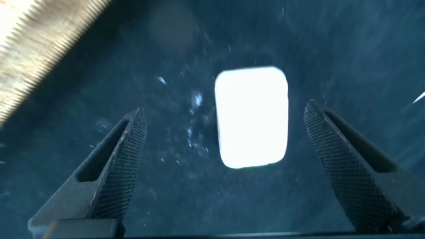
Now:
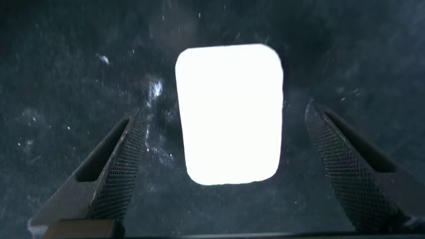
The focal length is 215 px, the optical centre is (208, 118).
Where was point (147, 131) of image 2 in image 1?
[190, 131]
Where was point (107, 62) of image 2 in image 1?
[164, 82]
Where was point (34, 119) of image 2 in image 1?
[104, 126]
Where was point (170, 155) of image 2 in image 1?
[206, 148]
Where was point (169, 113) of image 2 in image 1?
[206, 117]
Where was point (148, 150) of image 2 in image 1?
[191, 145]
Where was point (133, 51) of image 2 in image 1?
[182, 74]
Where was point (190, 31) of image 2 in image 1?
[223, 59]
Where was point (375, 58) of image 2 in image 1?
[345, 74]
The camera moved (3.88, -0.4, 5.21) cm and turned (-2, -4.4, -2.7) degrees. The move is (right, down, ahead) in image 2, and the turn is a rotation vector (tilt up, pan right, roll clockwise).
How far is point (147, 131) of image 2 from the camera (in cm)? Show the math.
In image 1: (190, 131)
Lens distortion: small
Corrected for the turn = (190, 131) rotated by (2, 4.4, 2.7) degrees = (206, 123)
Shift in x = 206 − 147 = 59 px
Pixels from centre = 206 − 208 = -2 px
Depth = (focal length × move right − pixels from centre × move ahead) ÷ shift = (215 × 3.88 − (-2) × 5.21) ÷ 59 = (834.2 − (-10.42)) ÷ 59 = 844.62 ÷ 59 = 14.3 cm
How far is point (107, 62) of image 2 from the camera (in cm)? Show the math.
In image 1: (164, 82)
Lens distortion: small
Corrected for the turn = (164, 82) rotated by (2, 4.4, 2.7) degrees = (183, 73)
Shift in x = 183 − 107 = 76 px
Pixels from centre = 183 − 208 = -25 px
Depth = (focal length × move right − pixels from centre × move ahead) ÷ shift = (215 × 3.88 − (-25) × 5.21) ÷ 76 = (834.2 − (-130.25)) ÷ 76 = 964.45 ÷ 76 = 12.7 cm
